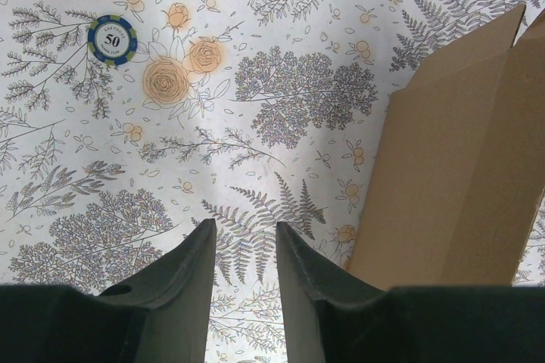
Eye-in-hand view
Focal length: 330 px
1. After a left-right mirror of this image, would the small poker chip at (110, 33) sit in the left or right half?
right
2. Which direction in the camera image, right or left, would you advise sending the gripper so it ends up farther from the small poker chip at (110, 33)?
right
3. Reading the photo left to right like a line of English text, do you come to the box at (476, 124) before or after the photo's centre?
after
